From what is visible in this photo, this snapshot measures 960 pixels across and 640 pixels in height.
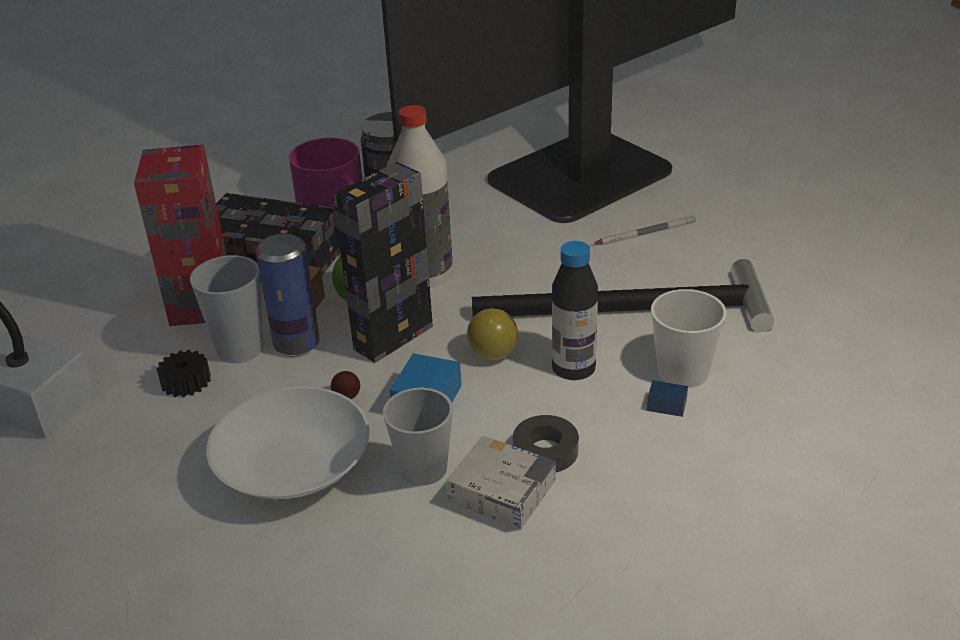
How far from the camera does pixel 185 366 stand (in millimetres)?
1244

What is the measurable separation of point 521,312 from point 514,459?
0.860ft

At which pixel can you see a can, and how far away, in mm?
(288,294), 1223 mm

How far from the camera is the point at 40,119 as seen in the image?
179.6 cm

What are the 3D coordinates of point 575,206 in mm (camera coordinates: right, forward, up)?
(126, 1498, 149)

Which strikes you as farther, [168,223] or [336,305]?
[336,305]

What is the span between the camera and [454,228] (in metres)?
1.485

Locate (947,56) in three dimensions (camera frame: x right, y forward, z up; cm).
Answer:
(76.1, 185.5, 42.9)

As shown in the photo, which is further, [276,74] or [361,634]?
[276,74]

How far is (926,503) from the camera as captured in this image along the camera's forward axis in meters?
1.060

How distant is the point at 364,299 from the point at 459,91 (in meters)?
0.309

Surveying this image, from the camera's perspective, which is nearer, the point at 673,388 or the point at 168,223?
the point at 673,388

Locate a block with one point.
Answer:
(667, 398)

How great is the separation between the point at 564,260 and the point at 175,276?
1.491ft

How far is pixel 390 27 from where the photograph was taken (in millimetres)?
1257

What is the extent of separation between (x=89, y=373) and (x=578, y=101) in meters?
0.691

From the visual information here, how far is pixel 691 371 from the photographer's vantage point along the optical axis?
1189mm

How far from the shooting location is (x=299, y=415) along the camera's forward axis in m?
1.177

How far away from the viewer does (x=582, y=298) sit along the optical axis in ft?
3.813
